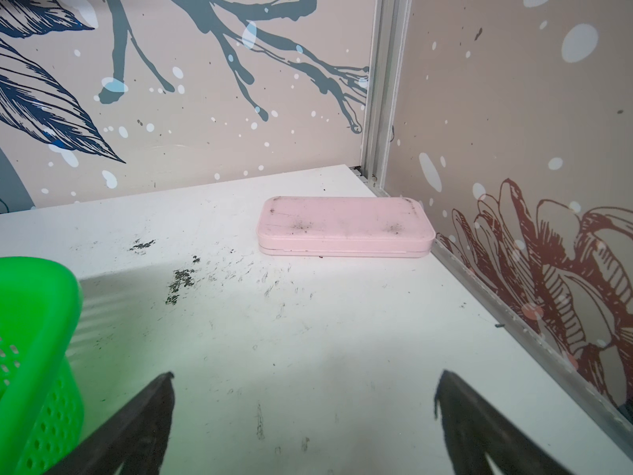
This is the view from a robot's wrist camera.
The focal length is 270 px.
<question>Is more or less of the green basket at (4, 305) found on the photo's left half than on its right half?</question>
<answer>More</answer>
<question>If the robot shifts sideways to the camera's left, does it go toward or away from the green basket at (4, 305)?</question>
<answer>Toward</answer>
